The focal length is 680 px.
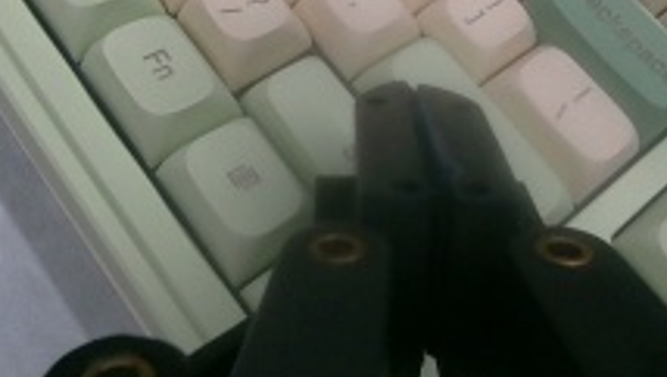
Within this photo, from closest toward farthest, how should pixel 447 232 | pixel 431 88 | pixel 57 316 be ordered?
pixel 447 232 < pixel 431 88 < pixel 57 316

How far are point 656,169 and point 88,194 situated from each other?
0.327 feet

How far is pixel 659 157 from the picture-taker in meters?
0.126

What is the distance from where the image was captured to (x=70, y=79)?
0.368 ft

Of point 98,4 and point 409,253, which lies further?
point 98,4

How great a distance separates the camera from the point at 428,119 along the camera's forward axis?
0.090 metres

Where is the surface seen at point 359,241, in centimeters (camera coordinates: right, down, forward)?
(0.3, 0.5, 7.2)

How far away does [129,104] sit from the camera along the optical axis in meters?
0.107

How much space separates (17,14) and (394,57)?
2.57 inches

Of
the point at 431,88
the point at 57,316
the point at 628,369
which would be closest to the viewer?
the point at 628,369

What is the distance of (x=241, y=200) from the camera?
0.338 ft

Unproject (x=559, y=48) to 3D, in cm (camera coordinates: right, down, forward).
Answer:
(4.3, -2.7, 12.6)

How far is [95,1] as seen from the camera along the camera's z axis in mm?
110

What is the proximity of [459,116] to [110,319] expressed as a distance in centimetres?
7.1

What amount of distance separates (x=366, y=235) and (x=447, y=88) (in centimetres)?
4.5

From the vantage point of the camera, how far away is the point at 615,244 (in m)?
0.120

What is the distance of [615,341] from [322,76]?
68mm

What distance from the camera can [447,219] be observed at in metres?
0.077

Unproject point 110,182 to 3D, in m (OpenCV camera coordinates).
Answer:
(-0.035, -0.001, 0.107)

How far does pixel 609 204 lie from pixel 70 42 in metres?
0.098

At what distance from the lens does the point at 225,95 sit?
4.39 inches

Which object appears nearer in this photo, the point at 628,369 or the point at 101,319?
the point at 628,369

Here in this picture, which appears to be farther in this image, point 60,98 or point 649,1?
point 649,1
